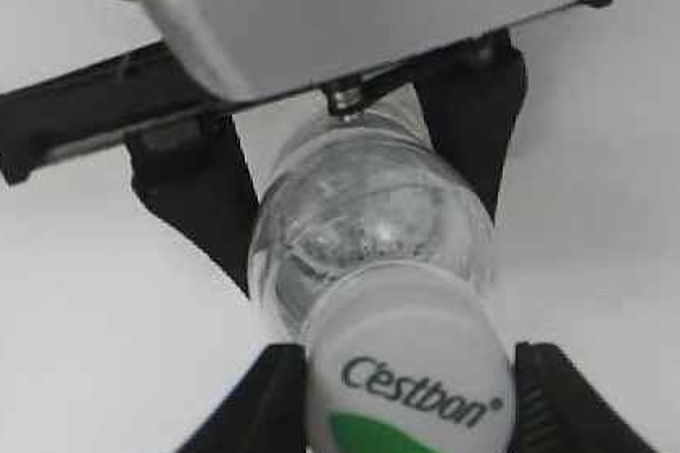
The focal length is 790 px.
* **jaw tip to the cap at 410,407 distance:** 1.1 centimetres.
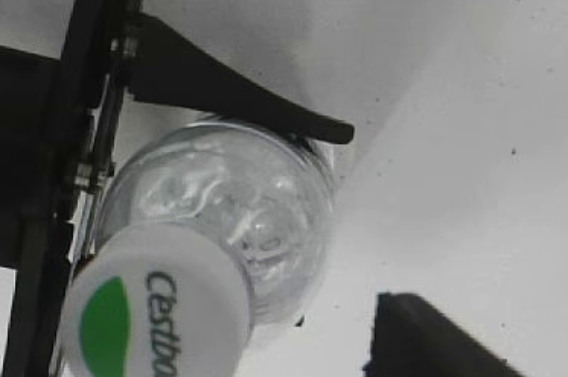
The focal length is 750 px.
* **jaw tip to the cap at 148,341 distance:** 0.5 centimetres.
